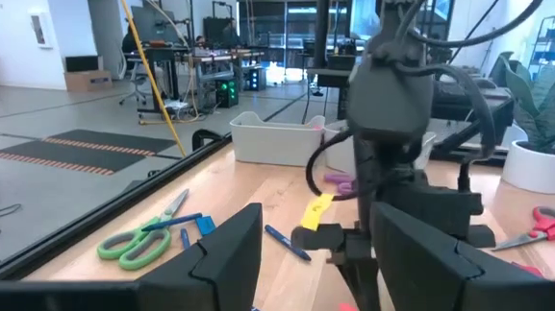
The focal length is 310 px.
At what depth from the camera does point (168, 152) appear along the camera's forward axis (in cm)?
318.3

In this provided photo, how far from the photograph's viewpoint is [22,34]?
5418 mm

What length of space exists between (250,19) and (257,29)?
0.551ft

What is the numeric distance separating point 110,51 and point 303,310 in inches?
268.15

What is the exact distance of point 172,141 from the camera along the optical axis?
351.6 centimetres

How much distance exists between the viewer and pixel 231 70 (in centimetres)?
505.1

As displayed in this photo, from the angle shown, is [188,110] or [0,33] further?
[0,33]

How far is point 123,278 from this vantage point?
0.33m

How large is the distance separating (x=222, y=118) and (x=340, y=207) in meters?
3.99

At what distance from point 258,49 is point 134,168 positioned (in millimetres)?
2984

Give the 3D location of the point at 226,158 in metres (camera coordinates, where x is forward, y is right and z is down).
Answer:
(0.676, -0.108, 0.008)

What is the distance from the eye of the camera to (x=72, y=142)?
11.224ft

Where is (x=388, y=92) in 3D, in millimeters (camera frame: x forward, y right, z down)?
(217, 78, -44)

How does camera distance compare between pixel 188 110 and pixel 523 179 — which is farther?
pixel 188 110

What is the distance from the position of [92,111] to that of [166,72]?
1.43 meters

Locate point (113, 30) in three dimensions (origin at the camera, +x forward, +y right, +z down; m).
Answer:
(5.896, -3.026, -2.314)

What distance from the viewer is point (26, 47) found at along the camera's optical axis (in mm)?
5503

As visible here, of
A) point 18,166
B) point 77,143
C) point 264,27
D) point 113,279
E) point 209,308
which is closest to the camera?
point 209,308

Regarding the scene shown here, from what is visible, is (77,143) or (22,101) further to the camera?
(22,101)

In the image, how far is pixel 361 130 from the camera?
21.5cm

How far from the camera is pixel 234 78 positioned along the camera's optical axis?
4.95 m

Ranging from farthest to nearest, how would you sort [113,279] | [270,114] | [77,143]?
[270,114], [77,143], [113,279]

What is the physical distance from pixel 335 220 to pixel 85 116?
4.97 m
